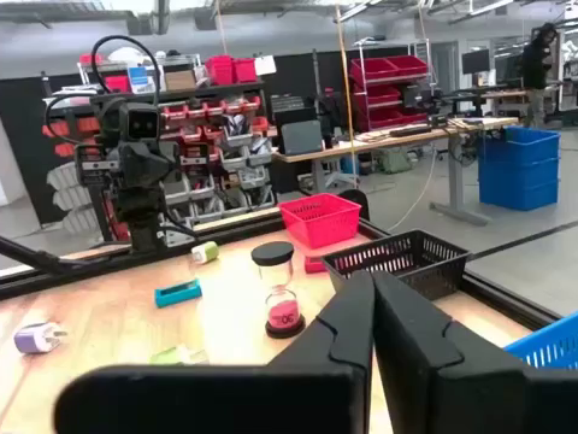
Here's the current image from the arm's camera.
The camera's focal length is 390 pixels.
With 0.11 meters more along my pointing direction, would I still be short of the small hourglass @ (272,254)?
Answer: Yes.
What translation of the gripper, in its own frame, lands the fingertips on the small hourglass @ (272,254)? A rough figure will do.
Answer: 0.07 meters to the left, 0.12 meters down, 0.27 meters forward.
